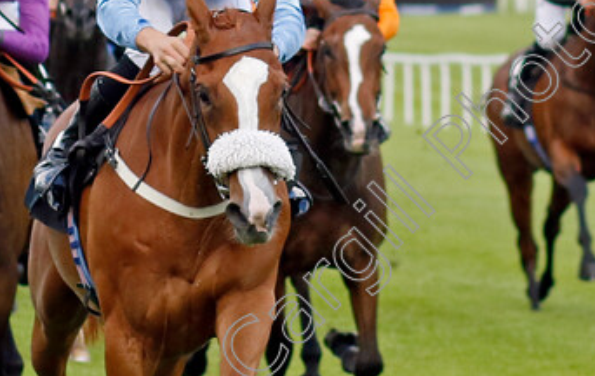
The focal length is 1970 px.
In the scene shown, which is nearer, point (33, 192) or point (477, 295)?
point (33, 192)

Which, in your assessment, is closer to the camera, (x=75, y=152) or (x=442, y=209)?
(x=75, y=152)

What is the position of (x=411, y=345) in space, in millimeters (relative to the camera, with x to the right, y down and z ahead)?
(654, 905, 11331)

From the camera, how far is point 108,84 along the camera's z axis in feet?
20.2

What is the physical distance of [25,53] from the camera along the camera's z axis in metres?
7.92

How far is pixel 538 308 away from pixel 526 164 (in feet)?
3.66

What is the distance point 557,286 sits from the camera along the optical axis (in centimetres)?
1408

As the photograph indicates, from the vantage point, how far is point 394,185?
1958 cm

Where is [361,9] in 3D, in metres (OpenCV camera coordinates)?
(0.26, -0.72, 7.94)

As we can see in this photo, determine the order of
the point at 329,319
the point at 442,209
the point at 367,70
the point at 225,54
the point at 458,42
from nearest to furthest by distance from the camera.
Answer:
1. the point at 225,54
2. the point at 367,70
3. the point at 329,319
4. the point at 442,209
5. the point at 458,42

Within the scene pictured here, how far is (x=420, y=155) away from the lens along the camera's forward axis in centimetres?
2360

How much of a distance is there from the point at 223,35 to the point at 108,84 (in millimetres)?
1042

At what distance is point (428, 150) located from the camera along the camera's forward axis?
946 inches

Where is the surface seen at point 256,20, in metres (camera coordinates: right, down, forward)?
(-0.11, -0.45, 5.30)

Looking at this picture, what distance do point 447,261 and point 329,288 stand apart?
6.24ft

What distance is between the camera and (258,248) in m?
5.50

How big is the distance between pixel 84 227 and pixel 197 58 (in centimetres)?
96

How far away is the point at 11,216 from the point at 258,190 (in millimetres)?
2916

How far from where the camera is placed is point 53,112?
7984 millimetres

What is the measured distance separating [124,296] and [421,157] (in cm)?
1799

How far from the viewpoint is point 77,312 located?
21.2ft

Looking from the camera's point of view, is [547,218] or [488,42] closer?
[547,218]

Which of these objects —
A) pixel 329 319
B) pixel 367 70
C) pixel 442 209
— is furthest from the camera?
pixel 442 209
